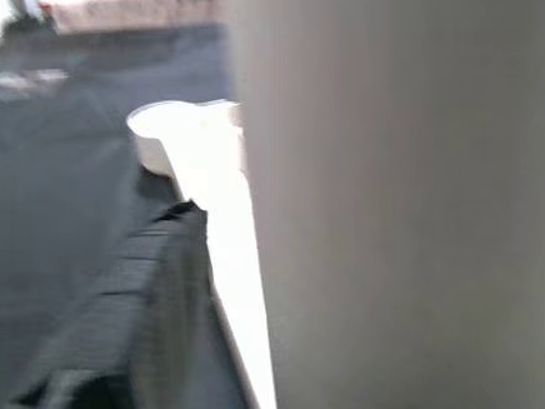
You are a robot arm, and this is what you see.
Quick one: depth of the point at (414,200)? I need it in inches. The depth is 1.8 inches.
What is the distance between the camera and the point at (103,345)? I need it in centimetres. 6.5 centimetres, roughly.
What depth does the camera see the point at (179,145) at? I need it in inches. Maybe 13.5 inches.
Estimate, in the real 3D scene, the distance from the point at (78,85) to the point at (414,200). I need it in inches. Approximately 21.1 inches.
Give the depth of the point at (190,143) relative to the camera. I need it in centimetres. It's 34.2 centimetres away.
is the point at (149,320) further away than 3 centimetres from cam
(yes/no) yes
